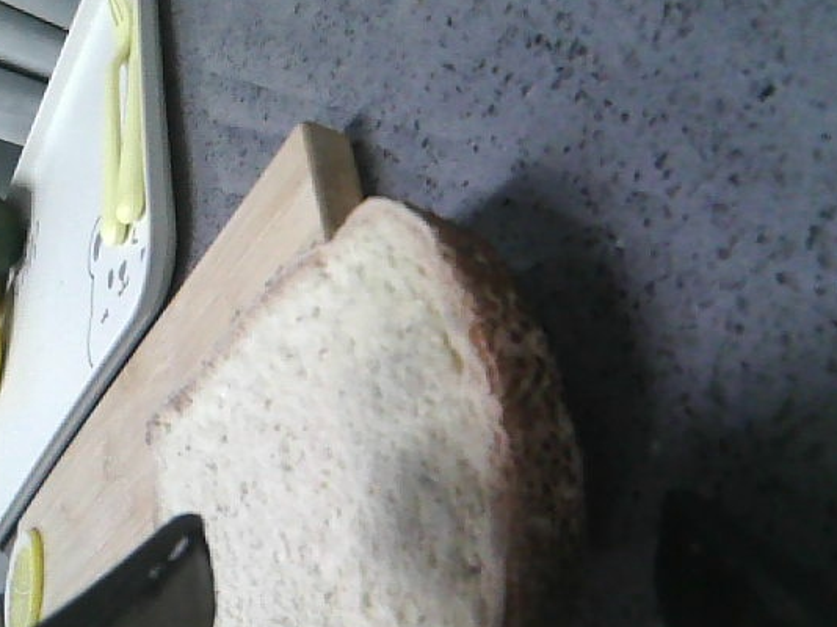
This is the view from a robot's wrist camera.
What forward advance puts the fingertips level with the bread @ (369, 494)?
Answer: I'd say 2.7 centimetres.
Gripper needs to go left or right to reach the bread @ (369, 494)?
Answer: Left for the bread @ (369, 494).
